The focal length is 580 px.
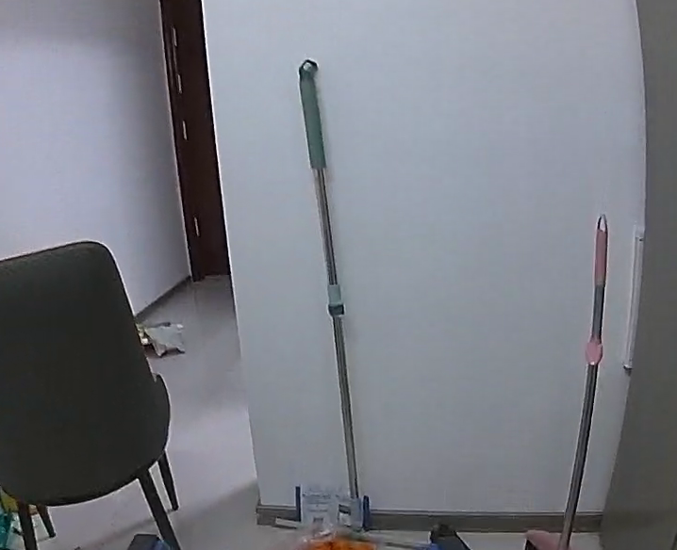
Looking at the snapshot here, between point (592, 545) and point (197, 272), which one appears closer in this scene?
point (592, 545)

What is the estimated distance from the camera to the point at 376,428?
4.576 feet

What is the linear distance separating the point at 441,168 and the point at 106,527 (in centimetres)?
136.7

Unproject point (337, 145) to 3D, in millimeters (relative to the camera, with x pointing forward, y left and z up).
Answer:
(1244, 0, 284)

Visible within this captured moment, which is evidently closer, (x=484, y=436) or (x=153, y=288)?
(x=484, y=436)

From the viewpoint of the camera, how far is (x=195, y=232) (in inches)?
162.33

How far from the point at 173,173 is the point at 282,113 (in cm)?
297.5

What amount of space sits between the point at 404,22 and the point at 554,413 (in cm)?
96.3

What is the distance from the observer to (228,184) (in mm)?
1297

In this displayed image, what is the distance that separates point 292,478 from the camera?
1473 millimetres

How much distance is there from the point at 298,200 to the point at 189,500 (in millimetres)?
1012

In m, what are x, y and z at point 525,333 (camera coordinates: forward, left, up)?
(1.283, -0.431, -0.122)

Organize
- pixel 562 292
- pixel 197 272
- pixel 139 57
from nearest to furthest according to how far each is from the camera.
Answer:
pixel 562 292, pixel 139 57, pixel 197 272

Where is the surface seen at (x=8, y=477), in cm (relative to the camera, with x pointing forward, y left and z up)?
(99.7, 68.0, -39.0)

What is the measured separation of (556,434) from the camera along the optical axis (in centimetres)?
133.1

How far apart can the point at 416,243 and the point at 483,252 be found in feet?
0.49

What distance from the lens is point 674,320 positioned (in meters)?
0.99

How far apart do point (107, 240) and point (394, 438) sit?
7.575 ft

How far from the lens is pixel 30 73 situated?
2.39 m

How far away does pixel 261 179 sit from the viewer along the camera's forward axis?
1.28 m

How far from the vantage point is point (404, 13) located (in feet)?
3.77

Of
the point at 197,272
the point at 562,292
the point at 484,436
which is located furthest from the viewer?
the point at 197,272

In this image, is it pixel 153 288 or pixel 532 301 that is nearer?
pixel 532 301
